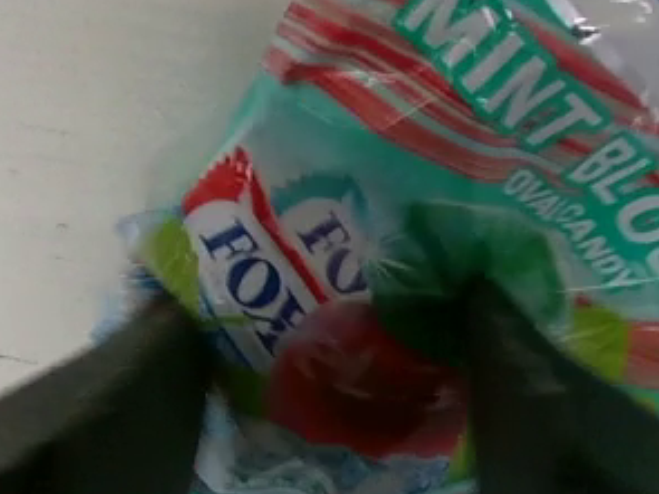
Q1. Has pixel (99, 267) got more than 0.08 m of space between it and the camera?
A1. Yes

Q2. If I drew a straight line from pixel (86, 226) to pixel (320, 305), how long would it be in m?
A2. 0.058 m

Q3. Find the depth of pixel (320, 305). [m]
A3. 0.125 m

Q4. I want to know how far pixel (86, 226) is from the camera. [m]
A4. 0.162 m

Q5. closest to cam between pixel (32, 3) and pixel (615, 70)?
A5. Pixel (615, 70)

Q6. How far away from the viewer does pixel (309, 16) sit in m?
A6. 0.112 m

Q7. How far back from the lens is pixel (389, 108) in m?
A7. 0.114 m

